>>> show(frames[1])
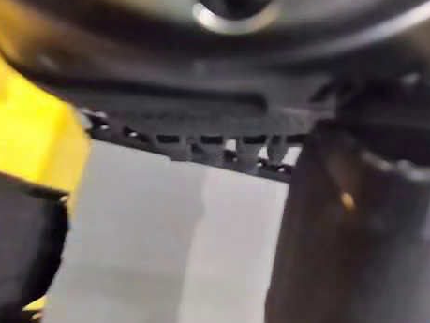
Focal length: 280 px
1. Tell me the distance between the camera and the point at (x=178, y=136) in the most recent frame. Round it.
4 in.
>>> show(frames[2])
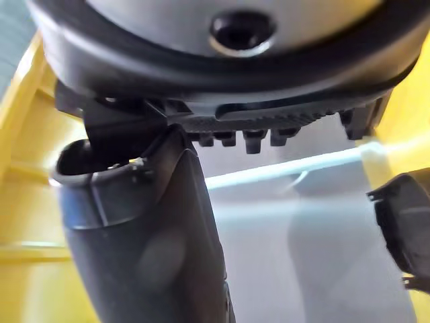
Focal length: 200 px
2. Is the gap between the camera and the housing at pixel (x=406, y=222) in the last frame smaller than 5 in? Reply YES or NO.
YES.
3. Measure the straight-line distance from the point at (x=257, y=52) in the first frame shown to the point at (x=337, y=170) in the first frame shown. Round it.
1 in.
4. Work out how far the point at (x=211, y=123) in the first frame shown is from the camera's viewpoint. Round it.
3 in.
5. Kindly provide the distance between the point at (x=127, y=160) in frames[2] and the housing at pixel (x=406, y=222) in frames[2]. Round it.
4 in.
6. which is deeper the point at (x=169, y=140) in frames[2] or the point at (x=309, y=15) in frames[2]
The point at (x=169, y=140) in frames[2].
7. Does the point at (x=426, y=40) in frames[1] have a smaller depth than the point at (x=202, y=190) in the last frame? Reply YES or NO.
YES.
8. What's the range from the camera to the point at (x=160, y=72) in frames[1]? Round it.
2 in.
